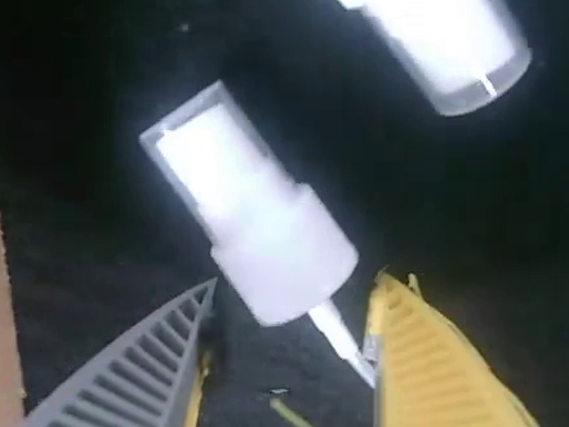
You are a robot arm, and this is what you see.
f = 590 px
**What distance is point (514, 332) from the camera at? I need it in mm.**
132 millimetres

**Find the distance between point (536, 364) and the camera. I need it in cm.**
13.4 centimetres

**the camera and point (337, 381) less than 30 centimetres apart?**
yep

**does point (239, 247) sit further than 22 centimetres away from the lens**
nope

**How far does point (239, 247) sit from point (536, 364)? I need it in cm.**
7.5 centimetres

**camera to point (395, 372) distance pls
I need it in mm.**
102 millimetres

